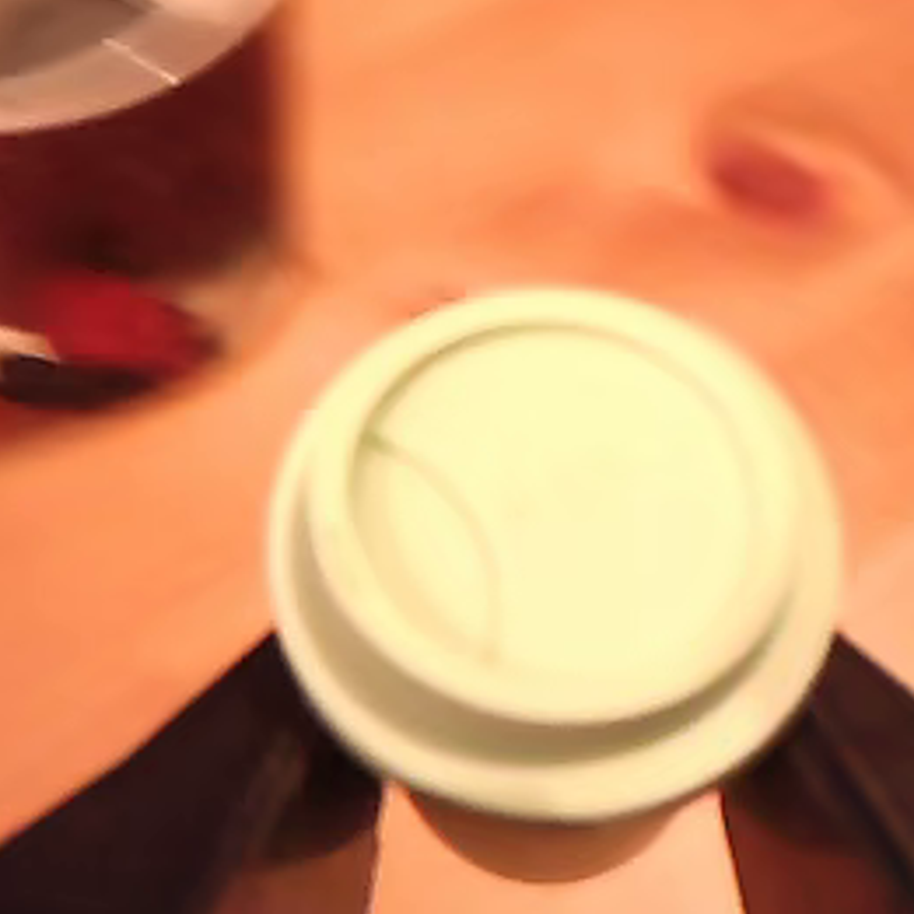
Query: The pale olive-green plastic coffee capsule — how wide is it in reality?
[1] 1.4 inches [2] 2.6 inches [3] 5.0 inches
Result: 1
